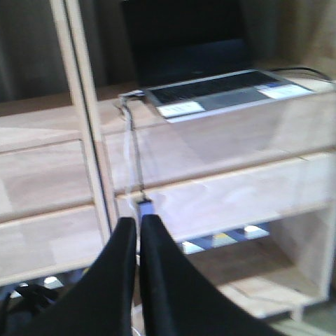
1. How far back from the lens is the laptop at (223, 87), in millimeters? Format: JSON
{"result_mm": 784}
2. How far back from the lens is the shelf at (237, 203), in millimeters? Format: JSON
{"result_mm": 855}
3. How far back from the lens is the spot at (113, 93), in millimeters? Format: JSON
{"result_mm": 871}
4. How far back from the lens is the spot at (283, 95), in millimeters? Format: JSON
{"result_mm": 712}
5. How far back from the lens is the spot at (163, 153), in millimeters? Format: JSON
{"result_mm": 743}
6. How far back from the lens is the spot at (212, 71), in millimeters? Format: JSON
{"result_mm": 882}
